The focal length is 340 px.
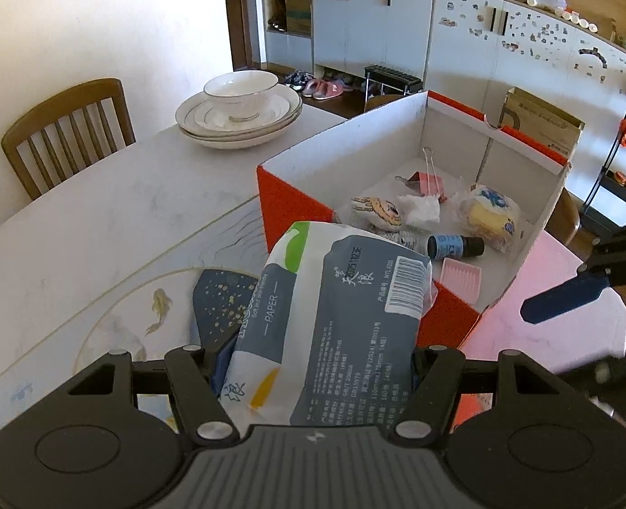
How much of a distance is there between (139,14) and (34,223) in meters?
0.829

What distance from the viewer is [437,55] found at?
162.5 cm

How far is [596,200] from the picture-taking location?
1312mm

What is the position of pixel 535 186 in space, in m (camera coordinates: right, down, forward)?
(0.270, -0.081, 0.335)

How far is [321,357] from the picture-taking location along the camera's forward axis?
10.3cm

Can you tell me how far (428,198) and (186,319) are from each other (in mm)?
280

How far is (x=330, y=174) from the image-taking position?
343 mm

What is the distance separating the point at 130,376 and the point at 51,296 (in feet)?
1.129

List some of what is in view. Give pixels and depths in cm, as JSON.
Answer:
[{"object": "red box", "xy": [291, 202], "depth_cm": 25.5}, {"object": "bowl", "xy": [239, 109], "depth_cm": 44.7}, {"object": "grey-and-white tissue pack", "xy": [336, 324], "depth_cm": 10.7}, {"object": "wooden chair", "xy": [66, 134], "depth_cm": 81.7}, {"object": "small bottle", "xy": [454, 246], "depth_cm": 31.9}, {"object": "pink clip", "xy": [429, 182], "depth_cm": 37.3}]

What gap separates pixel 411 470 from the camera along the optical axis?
0.048 meters

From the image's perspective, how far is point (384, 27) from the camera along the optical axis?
1.746m

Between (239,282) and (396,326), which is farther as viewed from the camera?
(239,282)

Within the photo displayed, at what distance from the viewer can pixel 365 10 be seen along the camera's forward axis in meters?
1.751

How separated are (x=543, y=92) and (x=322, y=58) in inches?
64.14

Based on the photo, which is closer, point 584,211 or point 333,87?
point 584,211

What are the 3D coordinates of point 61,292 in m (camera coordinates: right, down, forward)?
(-0.291, 0.046, 0.307)

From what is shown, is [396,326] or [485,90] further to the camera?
[485,90]

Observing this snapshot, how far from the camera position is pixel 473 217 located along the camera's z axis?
333mm
